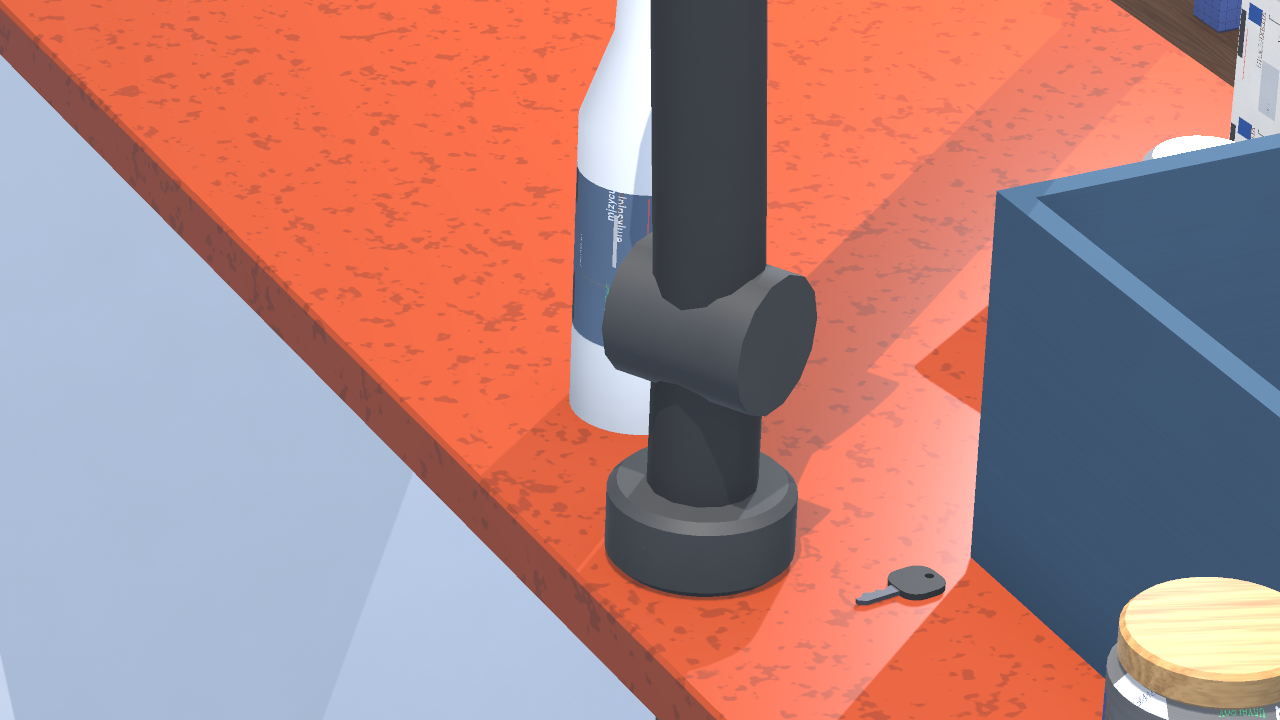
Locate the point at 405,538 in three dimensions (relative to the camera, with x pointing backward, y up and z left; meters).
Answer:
(-3.391, -0.107, 0.140)

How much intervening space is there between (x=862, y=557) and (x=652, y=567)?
95mm

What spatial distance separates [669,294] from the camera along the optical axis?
2.28m

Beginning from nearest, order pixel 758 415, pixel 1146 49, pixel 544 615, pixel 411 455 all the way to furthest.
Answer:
pixel 758 415 < pixel 411 455 < pixel 1146 49 < pixel 544 615

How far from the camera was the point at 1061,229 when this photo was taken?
7.390ft

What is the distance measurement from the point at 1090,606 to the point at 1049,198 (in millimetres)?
165

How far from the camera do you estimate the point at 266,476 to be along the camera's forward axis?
130.77 inches

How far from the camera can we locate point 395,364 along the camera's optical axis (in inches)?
98.19

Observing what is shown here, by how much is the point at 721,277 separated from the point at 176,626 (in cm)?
112.9

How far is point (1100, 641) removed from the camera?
2275 mm

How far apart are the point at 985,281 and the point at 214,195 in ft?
1.19

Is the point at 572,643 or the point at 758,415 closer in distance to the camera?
the point at 758,415

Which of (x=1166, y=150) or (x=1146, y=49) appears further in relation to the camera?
(x=1146, y=49)

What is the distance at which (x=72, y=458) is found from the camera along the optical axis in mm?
3250

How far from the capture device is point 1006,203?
227.6cm

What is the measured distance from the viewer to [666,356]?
7.497ft

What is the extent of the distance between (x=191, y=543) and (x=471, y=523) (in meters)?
0.92

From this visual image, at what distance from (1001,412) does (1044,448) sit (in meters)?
0.03

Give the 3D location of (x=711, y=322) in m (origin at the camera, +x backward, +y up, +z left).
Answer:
(-2.271, 0.015, -0.029)

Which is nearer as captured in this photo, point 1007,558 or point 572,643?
point 1007,558

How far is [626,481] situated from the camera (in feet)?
7.66

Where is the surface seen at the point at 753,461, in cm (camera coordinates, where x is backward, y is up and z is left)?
(-232.3, -4.2, -4.7)

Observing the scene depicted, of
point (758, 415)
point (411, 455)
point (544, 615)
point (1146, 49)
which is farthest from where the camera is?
point (544, 615)
